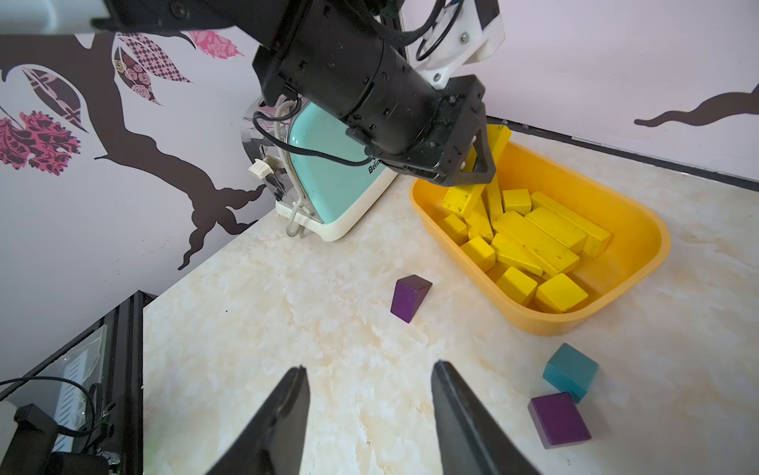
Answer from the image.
From this photo, how wide is the purple cube at 559,424, in millimetres?

34 mm

Looking at this photo, what's the depth of the teal cube at 570,371, in millimetres?

221 mm

